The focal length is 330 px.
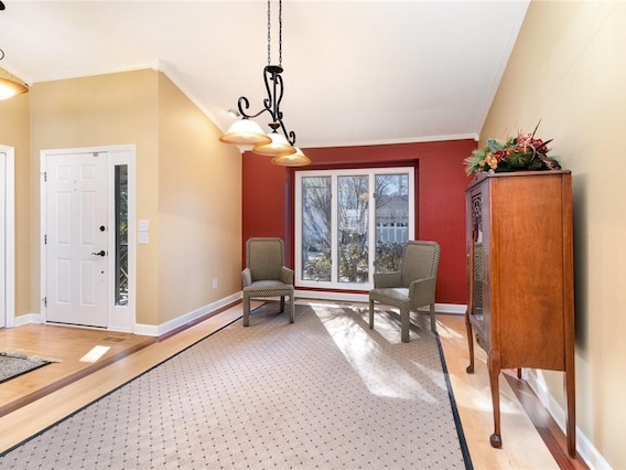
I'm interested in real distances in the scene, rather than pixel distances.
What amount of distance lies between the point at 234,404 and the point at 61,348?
222 centimetres

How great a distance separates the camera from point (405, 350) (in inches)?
128

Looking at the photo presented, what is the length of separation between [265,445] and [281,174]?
4137 mm

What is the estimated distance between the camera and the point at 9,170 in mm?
3921

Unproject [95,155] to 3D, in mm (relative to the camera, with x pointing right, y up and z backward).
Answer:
(-2530, 930, -3877)

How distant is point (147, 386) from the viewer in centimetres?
252

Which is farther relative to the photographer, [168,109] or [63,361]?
[168,109]

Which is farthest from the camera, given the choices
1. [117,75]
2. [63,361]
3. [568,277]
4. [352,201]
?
[352,201]

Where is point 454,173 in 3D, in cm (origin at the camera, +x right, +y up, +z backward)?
(200, 86, -464)

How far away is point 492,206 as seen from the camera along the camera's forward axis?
5.93 feet

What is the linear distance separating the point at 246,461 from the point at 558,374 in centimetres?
193

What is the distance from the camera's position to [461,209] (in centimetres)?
462

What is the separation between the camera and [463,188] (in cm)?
460

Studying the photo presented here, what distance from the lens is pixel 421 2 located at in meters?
2.56

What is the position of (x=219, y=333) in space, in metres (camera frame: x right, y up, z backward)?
(-1.05, -1.11, -3.74)

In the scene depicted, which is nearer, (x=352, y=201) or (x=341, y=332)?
(x=341, y=332)

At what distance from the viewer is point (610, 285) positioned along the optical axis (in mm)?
1521

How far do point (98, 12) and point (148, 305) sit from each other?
287 centimetres

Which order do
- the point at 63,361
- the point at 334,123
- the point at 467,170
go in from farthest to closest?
the point at 334,123 → the point at 63,361 → the point at 467,170

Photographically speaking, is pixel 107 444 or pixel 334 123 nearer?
pixel 107 444

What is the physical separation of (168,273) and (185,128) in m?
1.77

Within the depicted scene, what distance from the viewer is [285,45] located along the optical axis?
3.16 metres

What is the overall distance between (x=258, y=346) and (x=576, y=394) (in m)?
2.54
